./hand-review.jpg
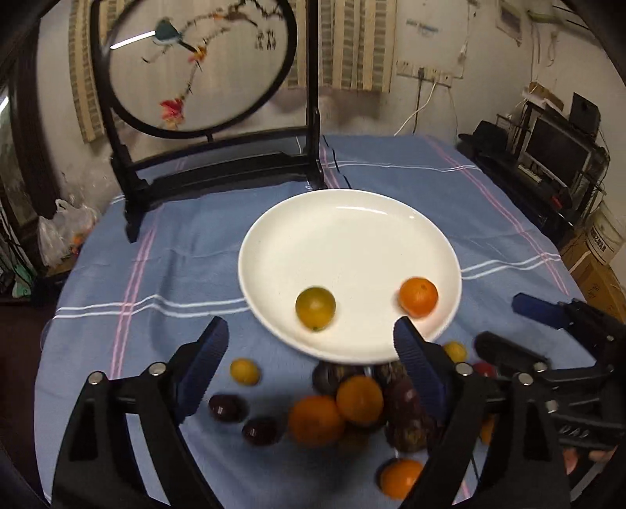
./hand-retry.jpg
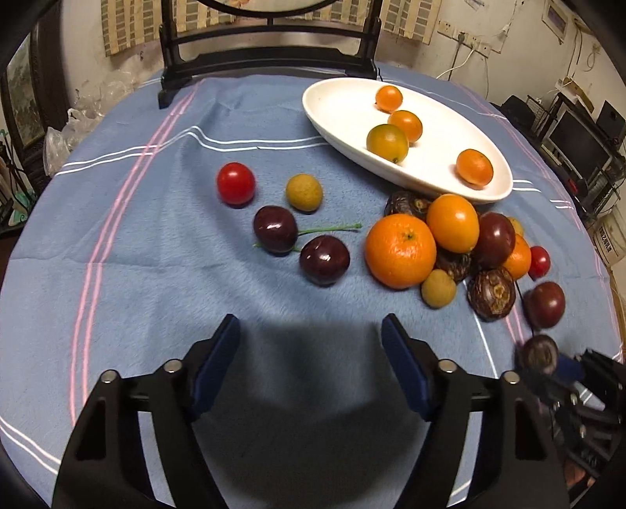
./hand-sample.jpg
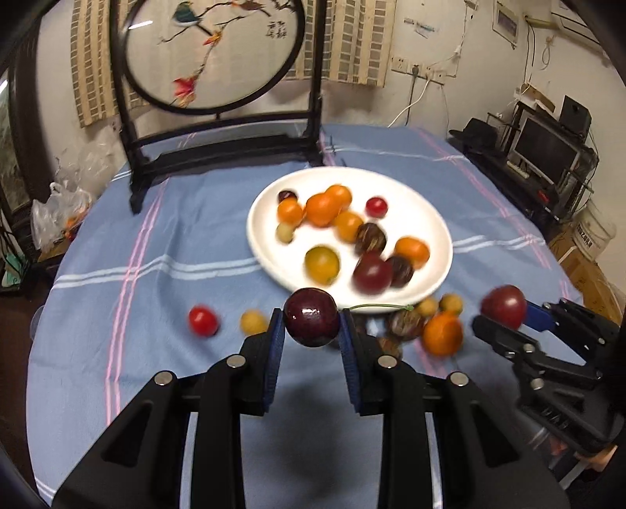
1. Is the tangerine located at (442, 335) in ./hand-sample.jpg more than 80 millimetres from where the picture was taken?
Yes
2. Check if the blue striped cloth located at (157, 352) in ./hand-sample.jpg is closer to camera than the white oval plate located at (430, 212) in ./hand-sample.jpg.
Yes
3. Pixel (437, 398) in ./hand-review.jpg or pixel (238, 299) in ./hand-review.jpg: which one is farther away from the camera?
pixel (238, 299) in ./hand-review.jpg
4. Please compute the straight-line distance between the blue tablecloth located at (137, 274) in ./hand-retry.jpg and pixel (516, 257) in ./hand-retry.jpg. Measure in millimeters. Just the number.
274
